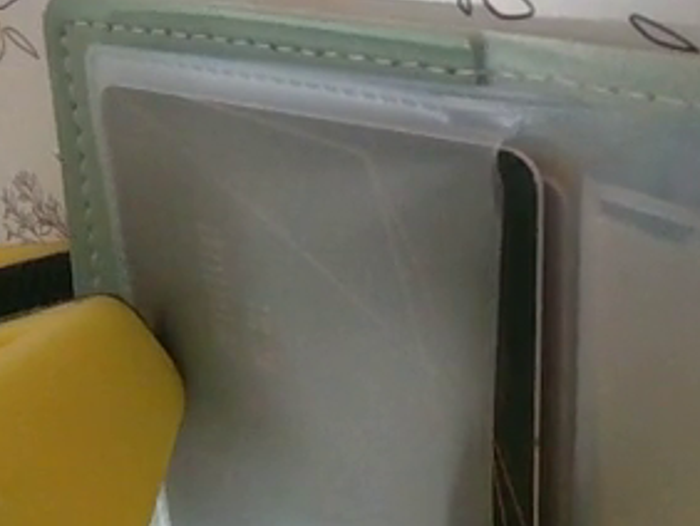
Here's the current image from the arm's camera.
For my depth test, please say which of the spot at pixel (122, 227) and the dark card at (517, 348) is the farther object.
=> The spot at pixel (122, 227)
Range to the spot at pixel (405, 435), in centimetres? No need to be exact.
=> 10 cm
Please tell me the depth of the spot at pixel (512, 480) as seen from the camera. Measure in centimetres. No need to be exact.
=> 9 cm
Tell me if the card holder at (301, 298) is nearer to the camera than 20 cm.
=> Yes
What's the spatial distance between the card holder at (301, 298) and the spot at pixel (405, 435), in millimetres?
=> 18 mm
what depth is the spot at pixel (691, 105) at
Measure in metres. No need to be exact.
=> 0.07 m
